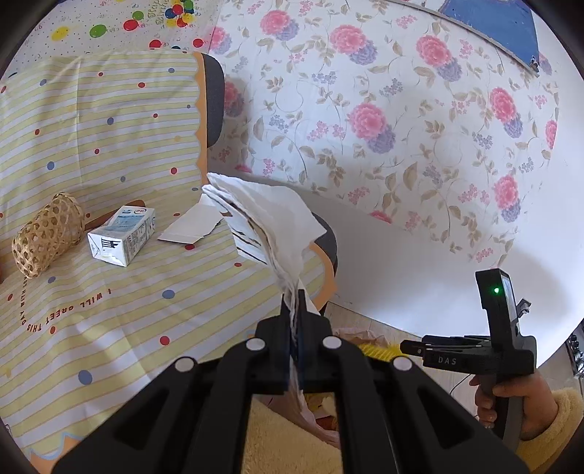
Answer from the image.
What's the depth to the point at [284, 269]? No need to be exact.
0.11 m

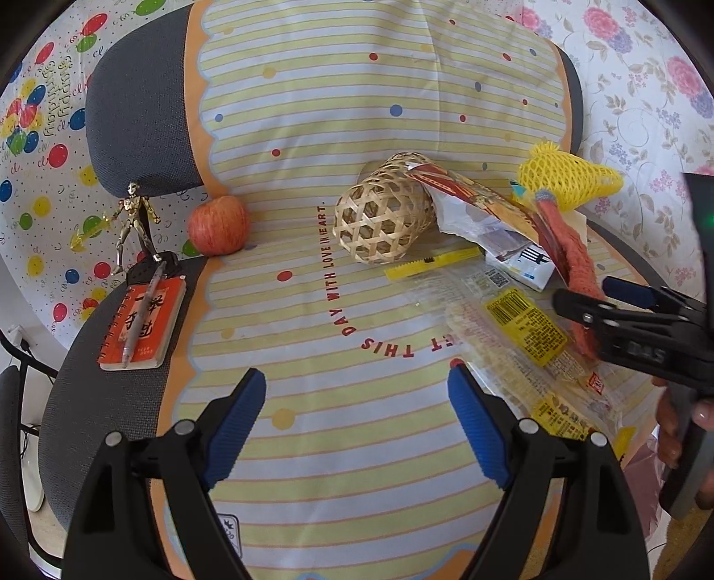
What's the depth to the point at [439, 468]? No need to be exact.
0.12 m

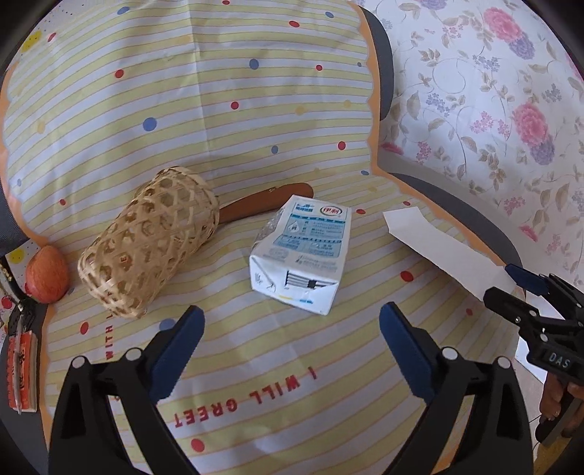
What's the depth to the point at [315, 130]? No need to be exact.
0.30 m

